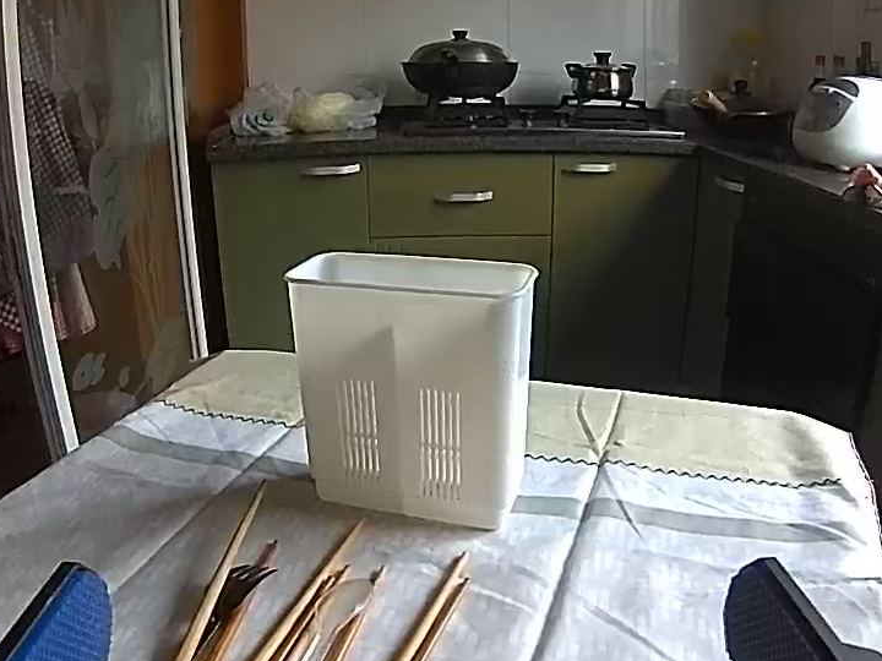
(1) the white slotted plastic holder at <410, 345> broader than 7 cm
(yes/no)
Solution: Yes
